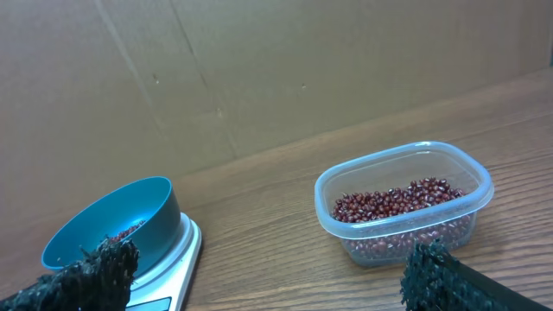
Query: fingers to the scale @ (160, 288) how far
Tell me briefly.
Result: 11.9 in, roughly.
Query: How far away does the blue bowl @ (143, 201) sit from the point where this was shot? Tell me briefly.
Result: Looks like 17.3 in.
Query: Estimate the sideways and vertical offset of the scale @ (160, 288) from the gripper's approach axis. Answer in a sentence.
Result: Move 5.4 in to the left and 8.4 in down.
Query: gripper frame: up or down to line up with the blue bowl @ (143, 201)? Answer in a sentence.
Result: Go down.
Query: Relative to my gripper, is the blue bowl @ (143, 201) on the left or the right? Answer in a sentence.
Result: The answer is left.
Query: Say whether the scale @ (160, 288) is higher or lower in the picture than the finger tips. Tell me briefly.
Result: The scale @ (160, 288) is lower in the picture.
